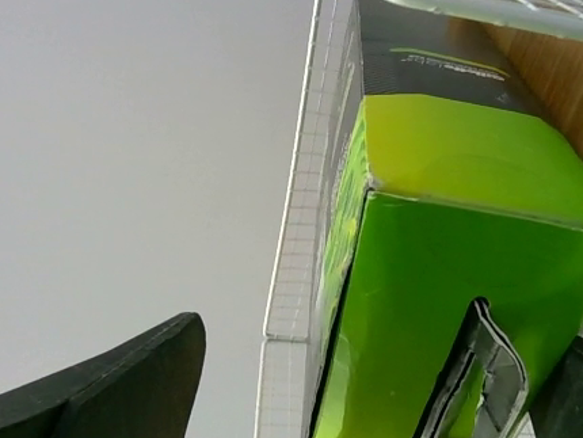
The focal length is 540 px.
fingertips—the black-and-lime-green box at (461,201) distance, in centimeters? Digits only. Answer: 6.7
